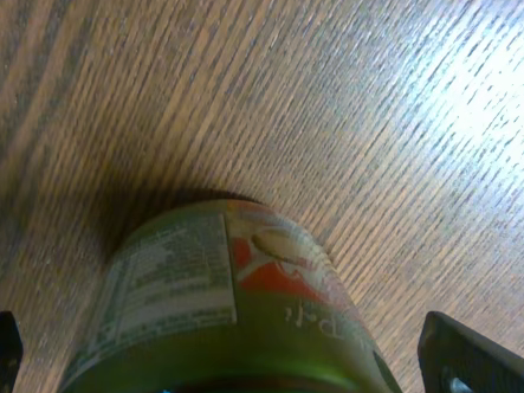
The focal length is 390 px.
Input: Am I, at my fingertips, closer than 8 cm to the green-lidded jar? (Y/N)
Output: Y
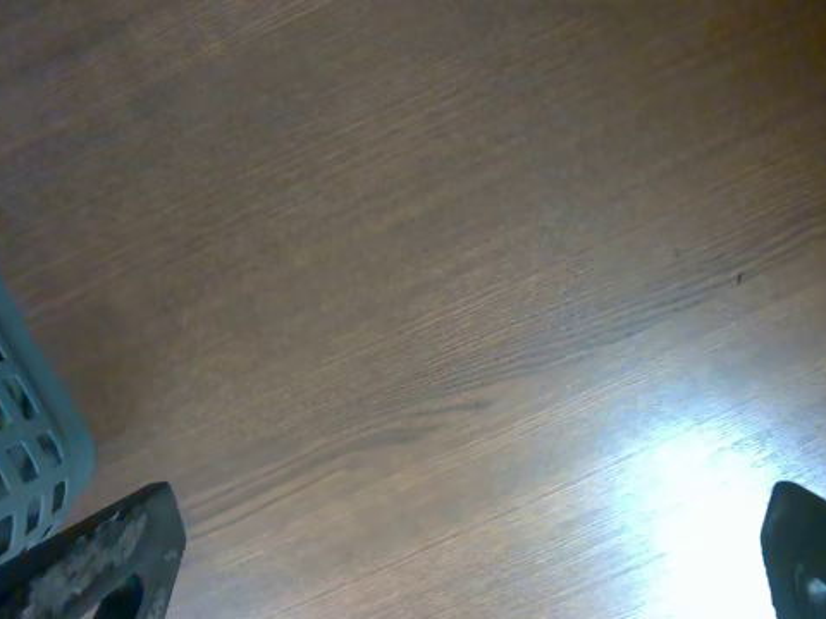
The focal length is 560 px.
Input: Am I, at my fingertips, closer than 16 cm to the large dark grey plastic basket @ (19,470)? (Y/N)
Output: N
